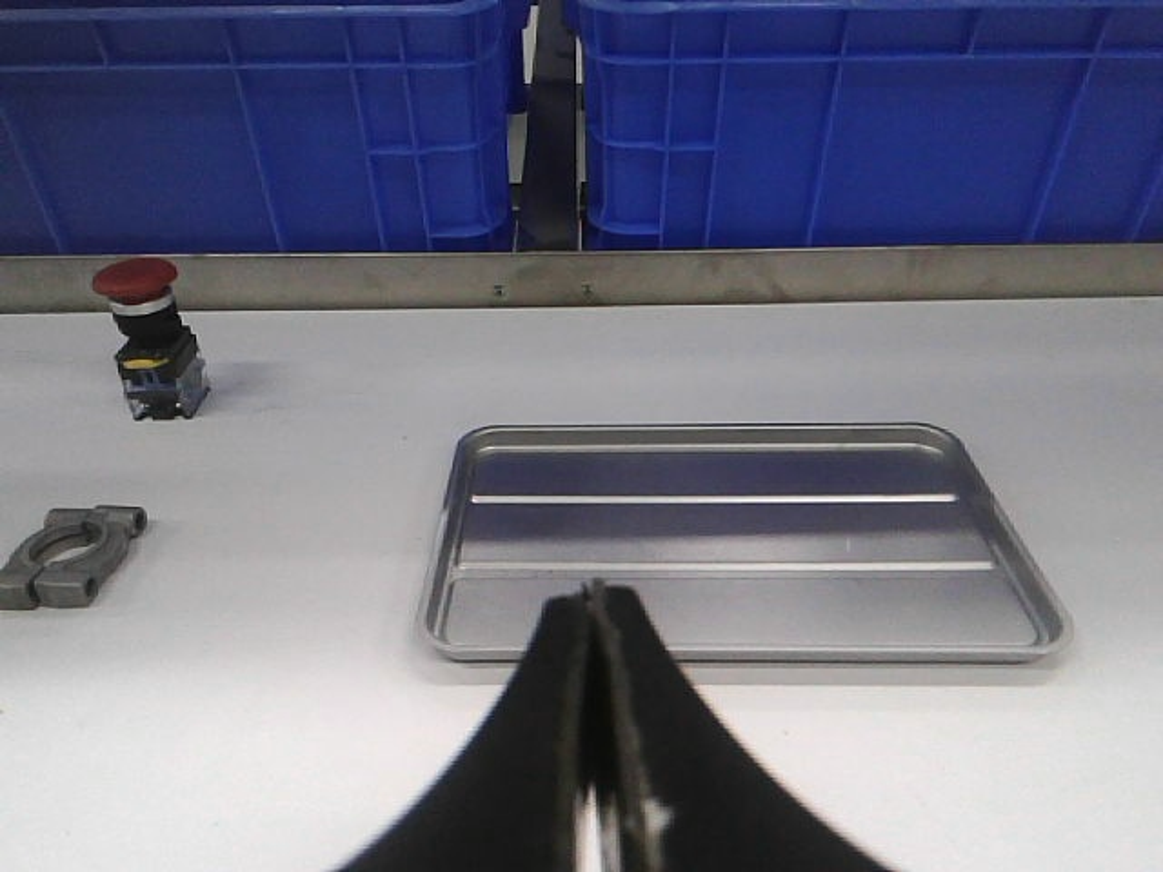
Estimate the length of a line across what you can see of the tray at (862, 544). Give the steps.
True span ~ 23.2 cm
Opposite edges: (438, 543), (1020, 543)
Span in the image = 1020 - 438 = 582 px
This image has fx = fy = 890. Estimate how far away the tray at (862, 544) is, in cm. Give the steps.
Distance from the camera = focal length * true span / span in the image = 890 * 23.2 / 582 = 35.5 cm
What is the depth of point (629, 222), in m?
0.528
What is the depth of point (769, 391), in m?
0.462
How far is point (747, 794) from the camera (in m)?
0.070
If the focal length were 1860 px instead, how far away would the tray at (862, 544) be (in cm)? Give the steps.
Distance from the camera = focal length * true span / span in the image = 1860 * 23.2 / 582 = 74.1 cm
